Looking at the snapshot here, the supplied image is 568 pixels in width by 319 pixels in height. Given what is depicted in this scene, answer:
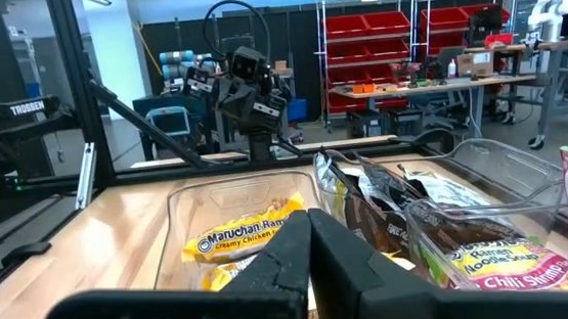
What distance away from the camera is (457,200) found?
0.38 meters

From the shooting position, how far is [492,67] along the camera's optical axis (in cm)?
339.4

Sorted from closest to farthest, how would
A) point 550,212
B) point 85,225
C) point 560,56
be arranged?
point 550,212
point 85,225
point 560,56

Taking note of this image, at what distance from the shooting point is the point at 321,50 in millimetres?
4581

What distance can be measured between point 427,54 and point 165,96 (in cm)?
367.2

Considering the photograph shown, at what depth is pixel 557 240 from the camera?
0.41 m

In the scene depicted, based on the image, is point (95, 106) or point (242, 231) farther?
point (95, 106)

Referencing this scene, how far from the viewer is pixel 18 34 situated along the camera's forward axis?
3.32 meters

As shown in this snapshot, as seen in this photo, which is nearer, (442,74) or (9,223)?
(9,223)

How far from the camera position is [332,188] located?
1.156 feet

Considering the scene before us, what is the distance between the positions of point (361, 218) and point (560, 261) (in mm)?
160

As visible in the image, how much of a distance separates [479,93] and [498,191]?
3.50m

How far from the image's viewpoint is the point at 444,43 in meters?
4.62

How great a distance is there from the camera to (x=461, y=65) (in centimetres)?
346.7

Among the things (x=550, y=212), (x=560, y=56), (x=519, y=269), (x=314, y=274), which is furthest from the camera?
(x=560, y=56)

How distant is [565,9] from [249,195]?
11.942 feet

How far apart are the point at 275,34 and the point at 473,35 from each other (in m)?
2.56

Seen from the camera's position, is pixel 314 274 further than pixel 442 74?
No

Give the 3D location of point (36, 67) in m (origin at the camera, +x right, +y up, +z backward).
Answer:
(-2.682, 0.991, -3.460)

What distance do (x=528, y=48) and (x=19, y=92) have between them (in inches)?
179.93

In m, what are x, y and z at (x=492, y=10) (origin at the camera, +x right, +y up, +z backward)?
(2.618, 1.870, -4.243)

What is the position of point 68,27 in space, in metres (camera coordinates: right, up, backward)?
(-0.430, 0.264, -0.641)

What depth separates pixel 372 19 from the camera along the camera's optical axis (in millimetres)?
4502
